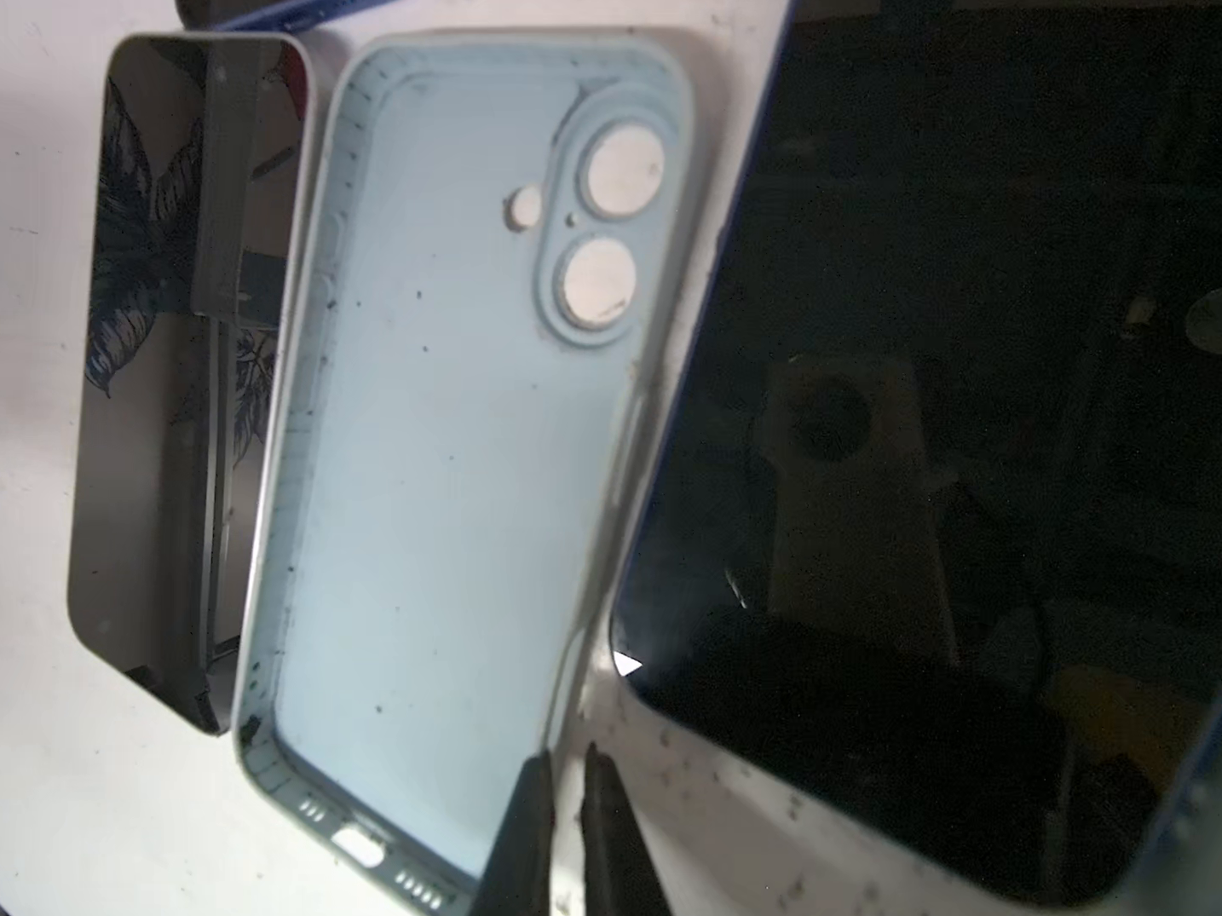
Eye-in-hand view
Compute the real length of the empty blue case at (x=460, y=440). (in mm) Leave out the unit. 158
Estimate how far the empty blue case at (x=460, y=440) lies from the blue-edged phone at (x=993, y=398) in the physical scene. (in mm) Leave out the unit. 84
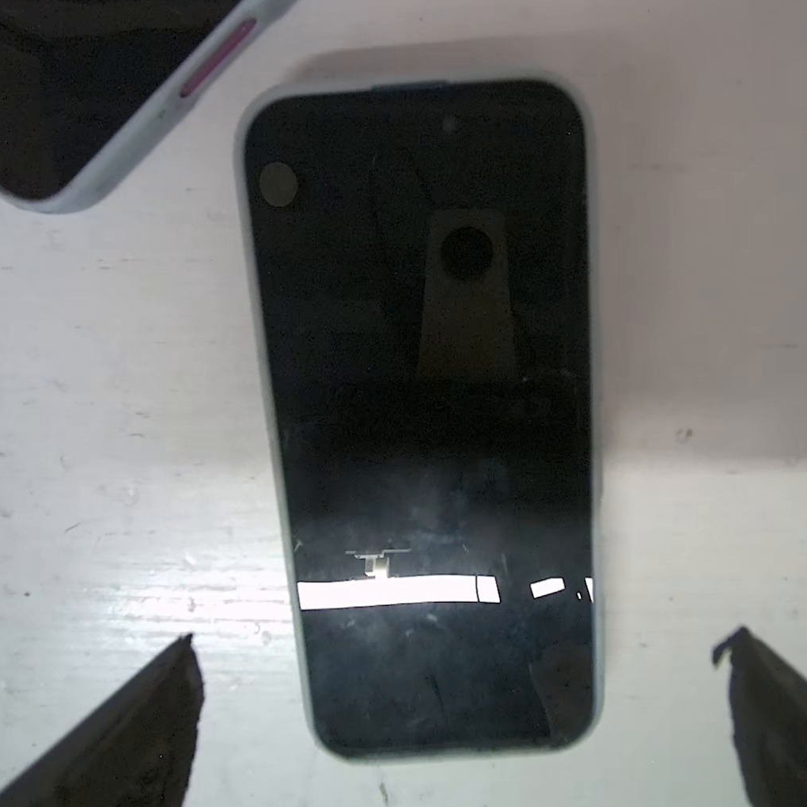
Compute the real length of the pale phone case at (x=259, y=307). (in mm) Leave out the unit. 148
